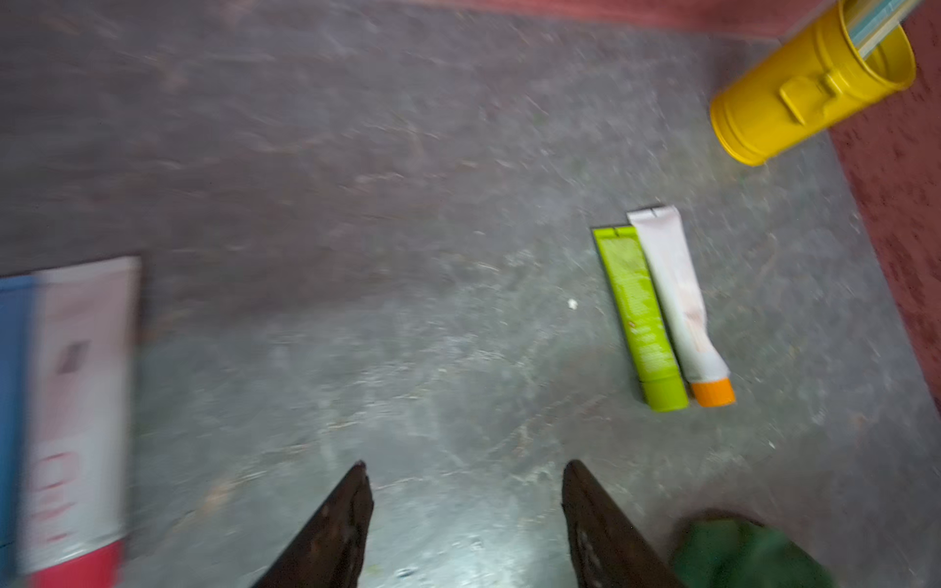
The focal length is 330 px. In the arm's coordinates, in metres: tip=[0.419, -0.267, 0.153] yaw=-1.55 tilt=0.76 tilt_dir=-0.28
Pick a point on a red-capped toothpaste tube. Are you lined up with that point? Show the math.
Red-capped toothpaste tube: pixel (76, 407)
Going straight down, the gripper lands at: (411, 423)
Error right in the image ≈ -0.172 m
Error up in the image ≈ 0.015 m
Image right, in the arm's axes = (cos(yaw), sin(yaw)) = (cos(-1.55), sin(-1.55)) = (0.021, -1.000)
Image up, in the arm's axes = (-sin(yaw), cos(yaw)) = (1.000, 0.021)
Move = error right · image right + error up · image up = -0.172 · (0.021, -1.000) + 0.015 · (1.000, 0.021) = (0.011, 0.172) m
Goal = tip + move = (0.419, -0.267) + (0.011, 0.172) = (0.430, -0.095) m
Length of the move = √(0.011² + 0.172²) = 0.172 m
Lined up (within 0.02 m)? 0.172 ≥ 0.02, so no
